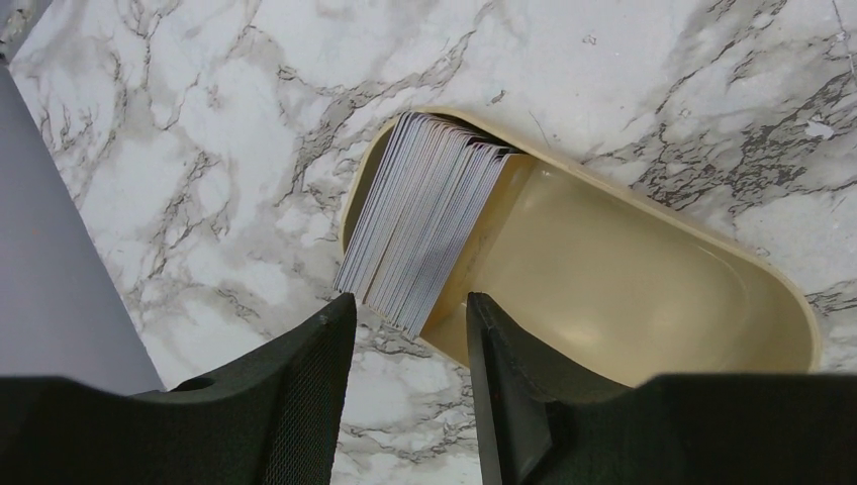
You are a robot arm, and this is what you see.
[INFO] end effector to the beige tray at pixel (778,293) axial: 0.6 cm
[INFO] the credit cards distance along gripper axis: 3.8 cm
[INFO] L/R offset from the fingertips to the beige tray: 13.4 cm to the right
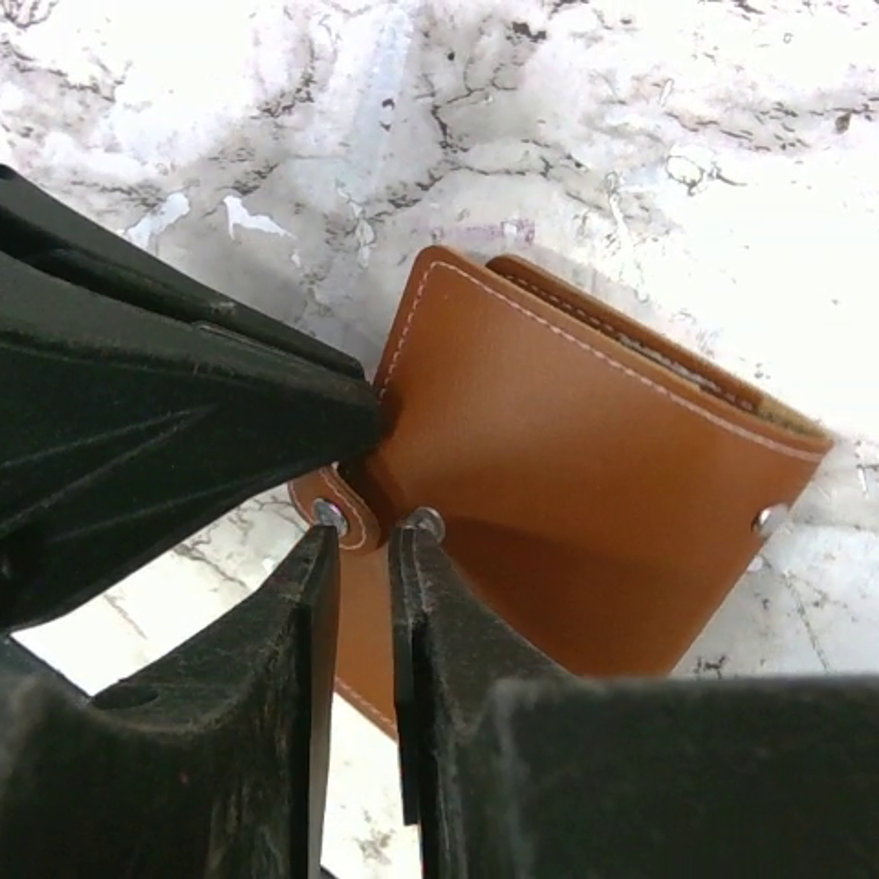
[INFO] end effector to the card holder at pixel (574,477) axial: 0.8 cm
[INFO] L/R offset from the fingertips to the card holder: 3.9 cm to the right
